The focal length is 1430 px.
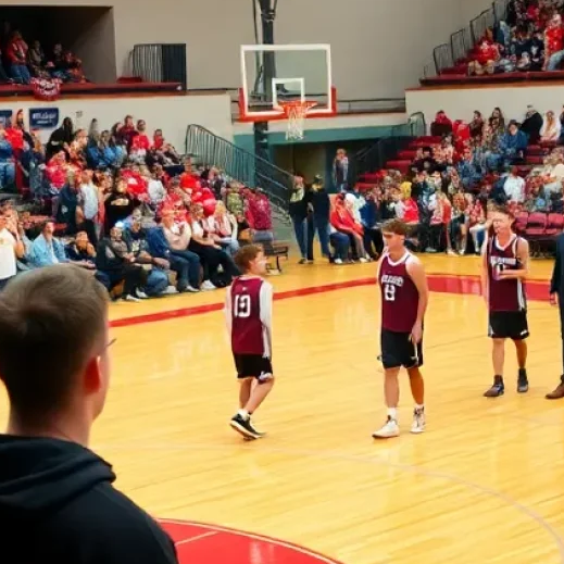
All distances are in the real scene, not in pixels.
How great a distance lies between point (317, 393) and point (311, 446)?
230cm

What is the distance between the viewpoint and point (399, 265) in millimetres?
11694

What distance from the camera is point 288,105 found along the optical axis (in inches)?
1028

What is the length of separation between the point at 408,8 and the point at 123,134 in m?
10.9

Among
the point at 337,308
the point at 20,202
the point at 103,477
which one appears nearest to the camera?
the point at 103,477

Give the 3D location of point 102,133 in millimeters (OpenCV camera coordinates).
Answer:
(-3227, -2680, 25677)

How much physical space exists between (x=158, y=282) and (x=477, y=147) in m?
10.3

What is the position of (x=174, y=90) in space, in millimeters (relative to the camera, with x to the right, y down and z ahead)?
(-2144, -3812, 28482)

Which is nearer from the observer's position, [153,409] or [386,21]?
[153,409]

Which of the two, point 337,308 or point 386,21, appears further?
point 386,21

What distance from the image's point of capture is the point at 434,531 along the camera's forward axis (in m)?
9.19

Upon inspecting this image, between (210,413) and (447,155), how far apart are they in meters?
17.1

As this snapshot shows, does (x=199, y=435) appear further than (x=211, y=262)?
No

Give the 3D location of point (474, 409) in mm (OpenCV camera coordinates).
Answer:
(1739, 1151, 13060)

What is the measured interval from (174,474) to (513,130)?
20008 millimetres

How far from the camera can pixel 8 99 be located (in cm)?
2606

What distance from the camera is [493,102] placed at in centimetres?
3144

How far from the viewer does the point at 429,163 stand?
29.3 meters

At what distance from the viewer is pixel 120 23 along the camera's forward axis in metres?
29.1

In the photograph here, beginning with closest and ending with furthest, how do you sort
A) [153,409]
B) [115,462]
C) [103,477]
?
1. [103,477]
2. [115,462]
3. [153,409]

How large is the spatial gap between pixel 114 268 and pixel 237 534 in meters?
12.5

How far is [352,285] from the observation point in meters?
22.5

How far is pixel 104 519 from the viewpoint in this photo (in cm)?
215
